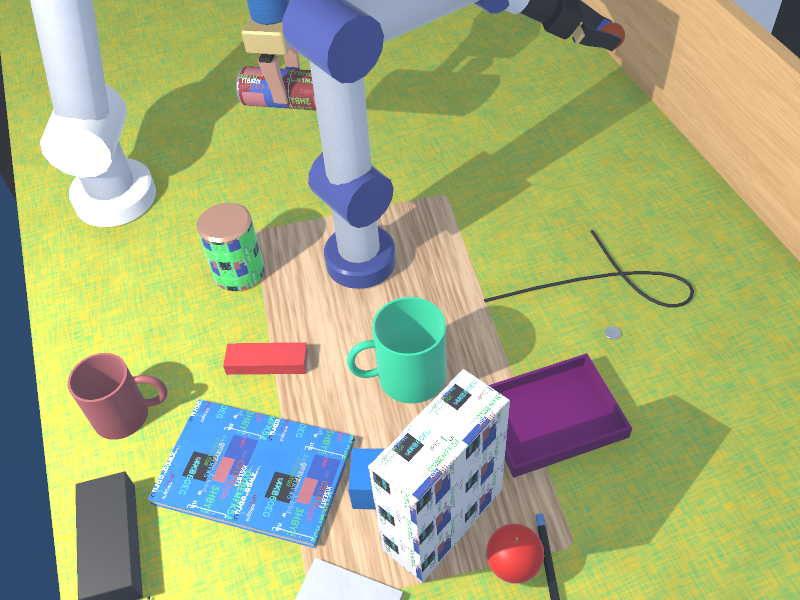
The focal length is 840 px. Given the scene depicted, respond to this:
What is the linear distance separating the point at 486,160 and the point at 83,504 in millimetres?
775

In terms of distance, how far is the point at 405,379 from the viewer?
1.019 metres

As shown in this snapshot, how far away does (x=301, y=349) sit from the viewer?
1098mm

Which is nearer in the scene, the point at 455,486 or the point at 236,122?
the point at 455,486

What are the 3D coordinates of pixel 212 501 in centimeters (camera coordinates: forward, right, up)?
(97.7, -21.8, -23.4)

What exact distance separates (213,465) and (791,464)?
2.236 ft

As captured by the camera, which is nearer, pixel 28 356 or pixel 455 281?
pixel 455 281

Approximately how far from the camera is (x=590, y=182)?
4.241 feet

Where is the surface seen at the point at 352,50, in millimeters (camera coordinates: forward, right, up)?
(895, -51, 266)

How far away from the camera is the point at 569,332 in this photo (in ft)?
3.664

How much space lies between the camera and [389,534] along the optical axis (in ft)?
2.898

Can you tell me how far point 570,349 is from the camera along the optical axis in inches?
43.29

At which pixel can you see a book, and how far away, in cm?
(254, 472), 99.7 cm

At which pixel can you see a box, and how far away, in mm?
(440,473), 778 mm

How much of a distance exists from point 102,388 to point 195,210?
0.347 metres

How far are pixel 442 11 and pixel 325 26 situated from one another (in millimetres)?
242

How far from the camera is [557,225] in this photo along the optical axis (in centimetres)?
124.0

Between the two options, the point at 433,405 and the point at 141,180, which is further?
the point at 141,180

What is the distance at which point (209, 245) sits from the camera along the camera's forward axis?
111.9 cm
